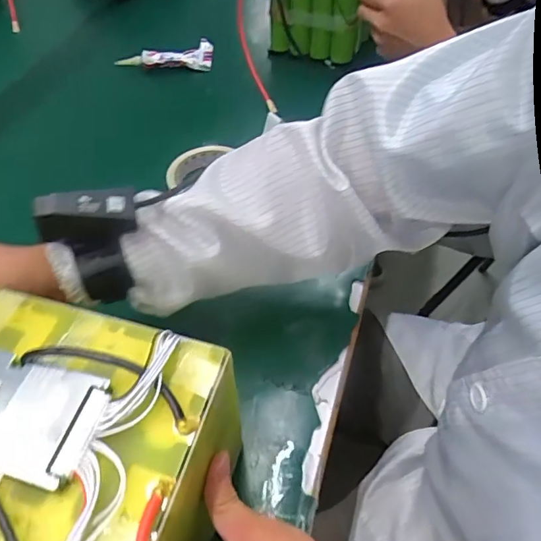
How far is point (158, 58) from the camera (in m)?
0.81
